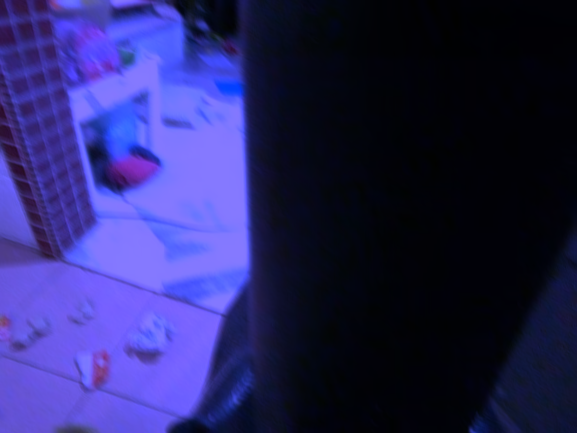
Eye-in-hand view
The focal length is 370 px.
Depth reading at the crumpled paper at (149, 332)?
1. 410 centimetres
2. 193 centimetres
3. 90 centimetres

3

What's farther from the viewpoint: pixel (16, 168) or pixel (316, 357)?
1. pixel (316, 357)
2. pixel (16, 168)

2

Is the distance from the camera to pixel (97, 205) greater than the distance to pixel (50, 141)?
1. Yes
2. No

1

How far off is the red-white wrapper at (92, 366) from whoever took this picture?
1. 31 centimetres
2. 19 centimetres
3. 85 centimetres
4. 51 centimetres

3

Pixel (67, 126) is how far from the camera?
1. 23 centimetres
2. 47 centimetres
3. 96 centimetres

3

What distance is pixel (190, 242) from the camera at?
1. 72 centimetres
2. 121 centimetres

2

